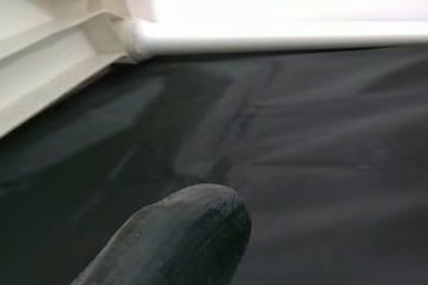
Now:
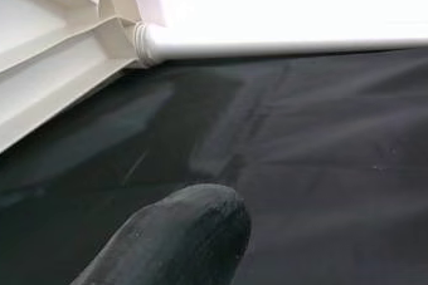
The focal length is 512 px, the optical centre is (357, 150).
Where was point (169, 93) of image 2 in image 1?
[158, 89]
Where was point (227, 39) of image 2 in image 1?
[216, 35]
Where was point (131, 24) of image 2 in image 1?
[120, 19]
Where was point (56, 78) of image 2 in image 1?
[42, 73]
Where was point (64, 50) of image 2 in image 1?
[51, 45]
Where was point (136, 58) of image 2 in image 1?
[124, 53]
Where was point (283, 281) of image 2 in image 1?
[269, 278]
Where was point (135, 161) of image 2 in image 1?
[122, 157]
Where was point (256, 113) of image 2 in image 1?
[244, 110]
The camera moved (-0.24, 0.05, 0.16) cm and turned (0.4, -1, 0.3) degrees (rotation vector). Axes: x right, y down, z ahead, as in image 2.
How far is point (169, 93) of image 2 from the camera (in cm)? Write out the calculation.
In image 1: (158, 89)
Lens distortion: small
Without the rotation = (158, 89) rotated by (-0.4, 1, -0.3) degrees = (168, 94)
Shift in x = 168 - 169 = -1 px, too small to triangulate
Depth by eye ~ 49.9 cm
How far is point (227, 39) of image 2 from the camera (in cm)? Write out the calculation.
In image 1: (216, 35)
Lens distortion: small
Without the rotation = (216, 35) rotated by (-0.4, 1, -0.3) degrees = (225, 40)
Shift in x = 225 - 227 = -2 px, too small to triangulate
Depth by eye ~ 58.4 cm
